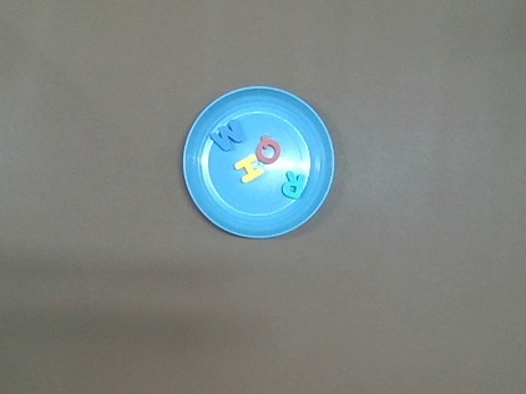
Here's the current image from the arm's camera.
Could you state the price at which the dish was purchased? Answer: Cannot be determined from the photo.
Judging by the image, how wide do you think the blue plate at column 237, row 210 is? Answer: about 0.202 m
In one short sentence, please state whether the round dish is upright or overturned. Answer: The round dish is upright.
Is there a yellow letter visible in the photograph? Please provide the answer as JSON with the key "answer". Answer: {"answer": "yes"}
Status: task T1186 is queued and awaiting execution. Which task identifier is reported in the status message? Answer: T1186
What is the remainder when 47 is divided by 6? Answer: The remainder is 5.
